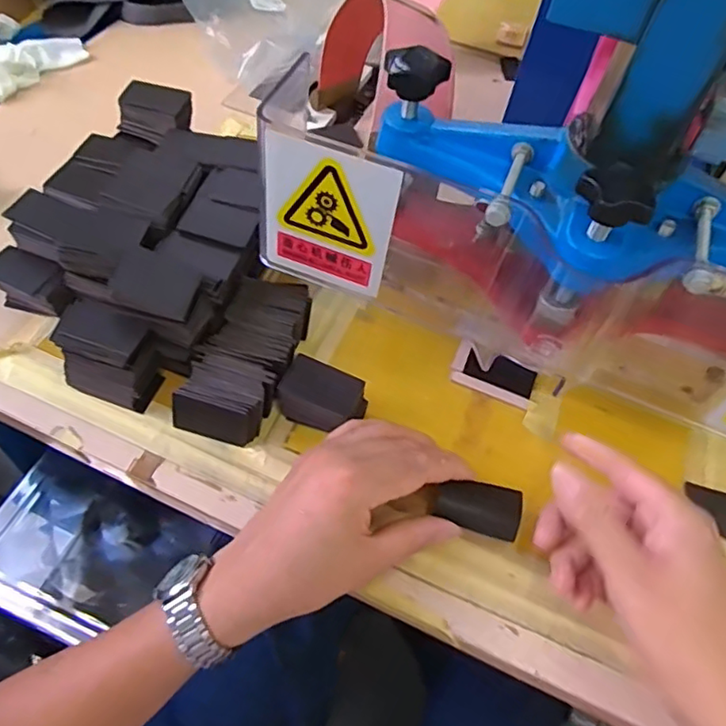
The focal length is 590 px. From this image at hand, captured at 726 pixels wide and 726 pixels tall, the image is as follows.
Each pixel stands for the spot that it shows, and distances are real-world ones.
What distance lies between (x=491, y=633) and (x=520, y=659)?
0.02 m

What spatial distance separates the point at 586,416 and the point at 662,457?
58mm

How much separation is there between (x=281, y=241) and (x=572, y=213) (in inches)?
6.89

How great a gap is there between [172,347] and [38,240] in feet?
0.51

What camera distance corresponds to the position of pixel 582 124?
332 millimetres

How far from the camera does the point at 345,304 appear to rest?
1.644 ft

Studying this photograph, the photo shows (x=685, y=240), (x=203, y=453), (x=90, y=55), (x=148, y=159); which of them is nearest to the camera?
(x=685, y=240)

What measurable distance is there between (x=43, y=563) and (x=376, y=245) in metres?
0.58

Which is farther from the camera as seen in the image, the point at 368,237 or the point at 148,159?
the point at 148,159

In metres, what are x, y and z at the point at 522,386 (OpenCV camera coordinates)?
(0.123, 0.019, 0.472)

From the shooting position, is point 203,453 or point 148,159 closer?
point 203,453

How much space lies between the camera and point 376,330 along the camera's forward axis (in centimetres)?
48.8

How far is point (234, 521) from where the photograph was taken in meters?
0.40

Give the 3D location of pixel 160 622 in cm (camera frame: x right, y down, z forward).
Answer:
(-12.0, 15.3, 34.2)

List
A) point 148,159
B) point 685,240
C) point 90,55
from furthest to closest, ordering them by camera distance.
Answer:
point 90,55
point 148,159
point 685,240

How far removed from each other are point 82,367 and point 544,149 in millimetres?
334

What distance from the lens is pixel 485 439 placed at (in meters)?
0.44

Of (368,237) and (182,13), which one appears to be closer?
(368,237)

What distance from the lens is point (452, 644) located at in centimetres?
37.4

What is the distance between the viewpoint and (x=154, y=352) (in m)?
0.44

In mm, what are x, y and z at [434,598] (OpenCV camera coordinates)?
(45, 152, 384)

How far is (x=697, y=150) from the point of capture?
39.5 centimetres

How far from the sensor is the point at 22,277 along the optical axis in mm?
491
